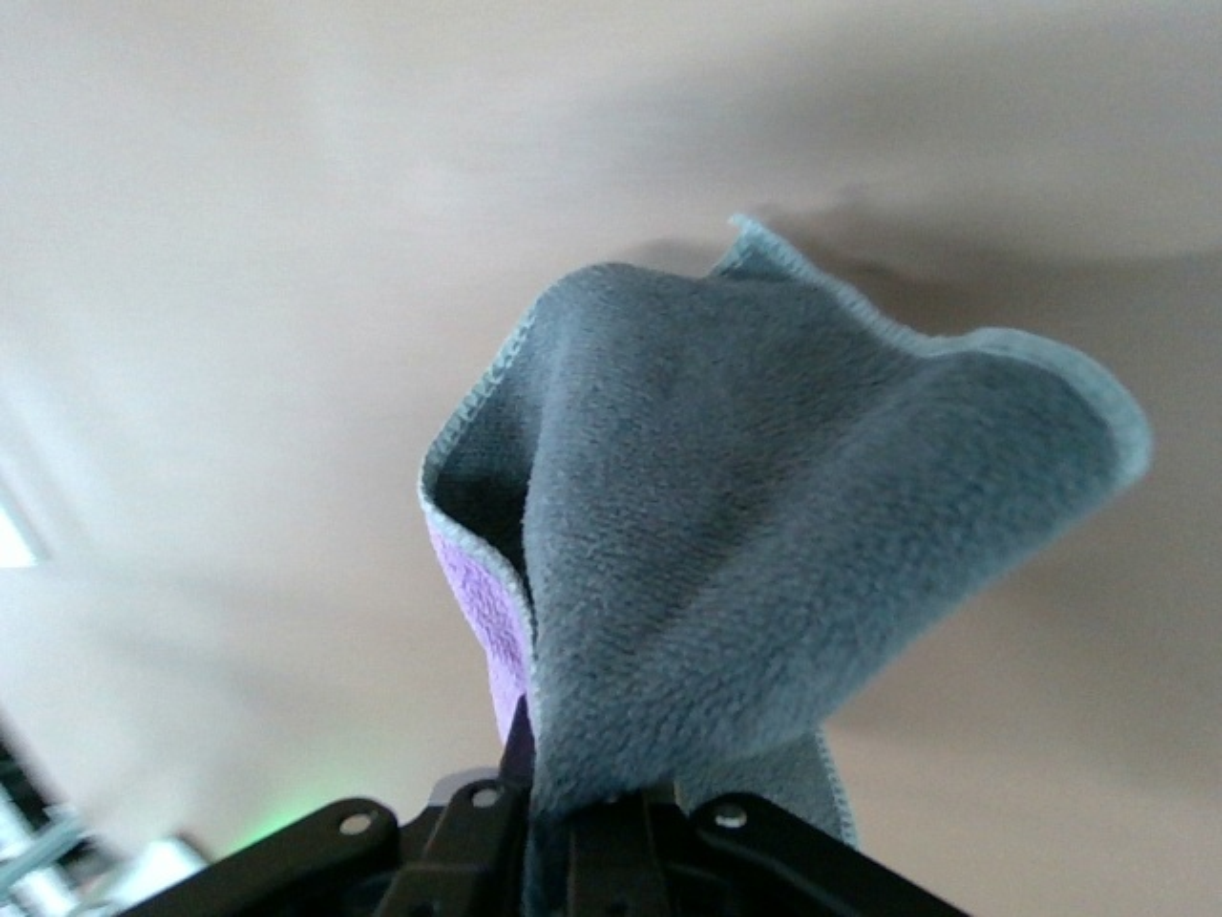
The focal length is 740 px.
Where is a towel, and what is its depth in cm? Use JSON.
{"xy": [711, 491], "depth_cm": 12.8}
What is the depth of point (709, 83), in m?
0.21
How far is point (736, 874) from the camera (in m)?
0.10
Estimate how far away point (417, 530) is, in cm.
38.7
